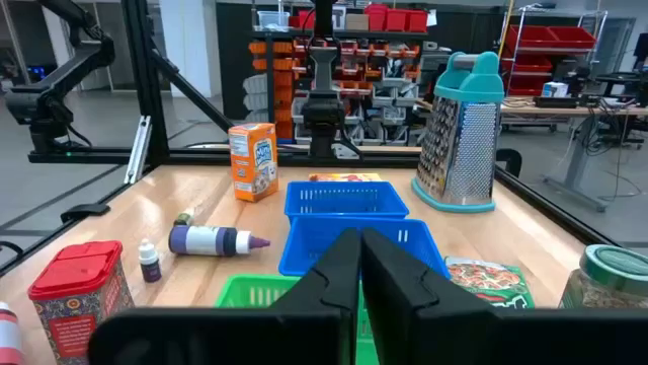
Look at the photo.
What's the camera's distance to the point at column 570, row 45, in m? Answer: 3.820 metres.
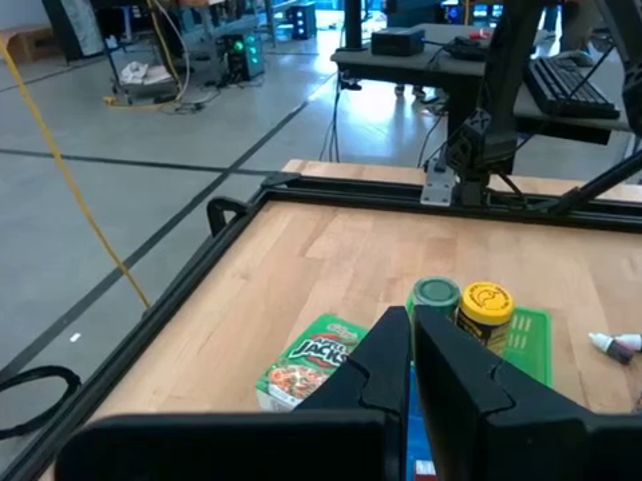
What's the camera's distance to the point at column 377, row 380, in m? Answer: 0.066 metres.
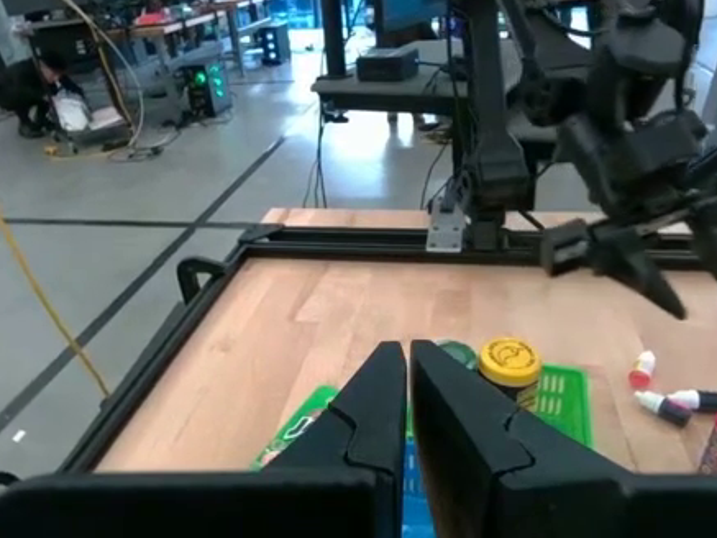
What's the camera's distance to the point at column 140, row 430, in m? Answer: 0.538 metres.
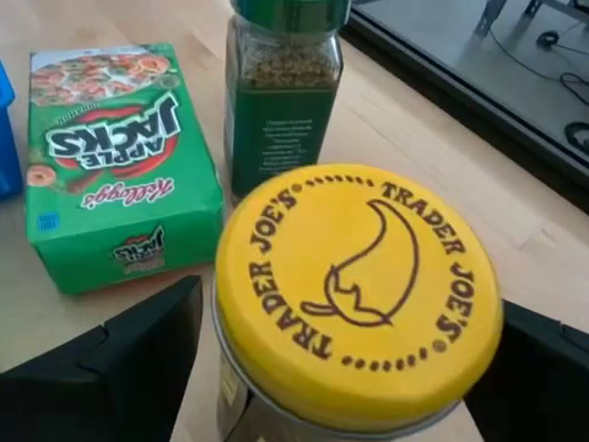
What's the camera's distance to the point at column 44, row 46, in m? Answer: 0.270 metres.
